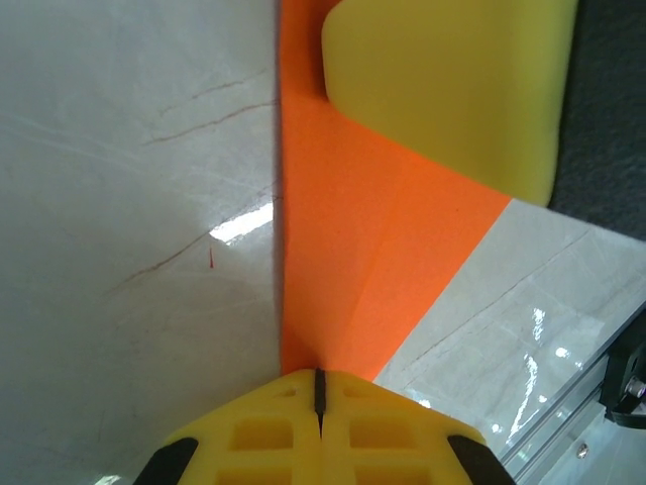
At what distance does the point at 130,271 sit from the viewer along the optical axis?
62 millimetres

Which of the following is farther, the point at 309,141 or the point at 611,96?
the point at 309,141

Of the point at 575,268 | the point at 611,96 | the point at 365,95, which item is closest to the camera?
the point at 611,96

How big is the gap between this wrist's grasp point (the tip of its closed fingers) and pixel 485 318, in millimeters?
69

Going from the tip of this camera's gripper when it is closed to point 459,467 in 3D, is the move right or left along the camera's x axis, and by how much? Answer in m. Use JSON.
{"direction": "right", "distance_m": 0.019}

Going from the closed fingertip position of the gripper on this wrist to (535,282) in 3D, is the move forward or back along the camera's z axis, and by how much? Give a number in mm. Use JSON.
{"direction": "forward", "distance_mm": 52}

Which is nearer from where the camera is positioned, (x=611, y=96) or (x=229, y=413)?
(x=611, y=96)

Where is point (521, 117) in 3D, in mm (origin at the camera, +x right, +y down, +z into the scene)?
(22, -14, 43)

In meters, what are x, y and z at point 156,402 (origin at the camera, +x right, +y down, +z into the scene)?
(-0.030, 0.029, 0.073)

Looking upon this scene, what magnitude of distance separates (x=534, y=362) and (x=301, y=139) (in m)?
0.155

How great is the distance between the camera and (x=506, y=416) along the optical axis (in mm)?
172

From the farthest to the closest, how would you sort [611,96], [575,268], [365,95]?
1. [575,268]
2. [365,95]
3. [611,96]

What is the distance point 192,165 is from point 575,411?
0.875ft

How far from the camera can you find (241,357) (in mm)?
81

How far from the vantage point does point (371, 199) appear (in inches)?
3.32

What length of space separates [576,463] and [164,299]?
313mm

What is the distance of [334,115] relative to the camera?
0.073 meters

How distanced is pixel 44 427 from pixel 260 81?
0.215 feet

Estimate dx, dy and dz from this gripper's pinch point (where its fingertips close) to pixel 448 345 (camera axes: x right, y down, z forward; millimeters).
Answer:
(41, -3, 32)

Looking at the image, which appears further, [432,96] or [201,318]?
[201,318]

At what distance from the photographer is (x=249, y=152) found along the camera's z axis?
2.64 inches

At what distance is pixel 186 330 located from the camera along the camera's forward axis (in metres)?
0.071

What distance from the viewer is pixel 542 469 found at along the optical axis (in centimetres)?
22.5

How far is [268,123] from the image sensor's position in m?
0.067

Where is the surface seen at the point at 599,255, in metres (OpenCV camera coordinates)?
(0.124, 0.005, 0.173)
